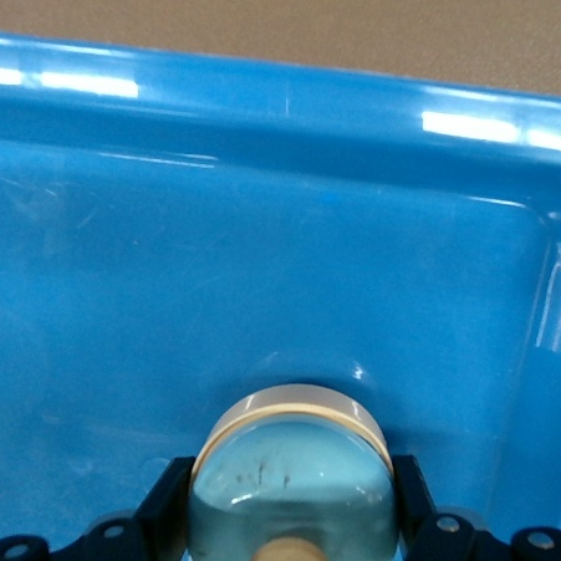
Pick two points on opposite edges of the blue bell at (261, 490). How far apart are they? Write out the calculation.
Physical span ~ 5.4 cm
Opposite edges: (189, 490), (393, 490)
Span in the image = 393 - 189 = 204 px
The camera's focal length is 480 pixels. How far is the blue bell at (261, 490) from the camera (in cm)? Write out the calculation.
Depth = focal length * physical span / span in the image = 480 * 5.4 / 204 = 12.7 cm
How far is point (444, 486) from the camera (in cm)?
16.2
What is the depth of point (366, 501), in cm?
12.0
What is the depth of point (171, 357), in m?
0.157
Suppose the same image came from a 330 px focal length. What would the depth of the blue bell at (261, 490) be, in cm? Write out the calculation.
Depth = focal length * physical span / span in the image = 330 * 5.4 / 204 = 8.7 cm
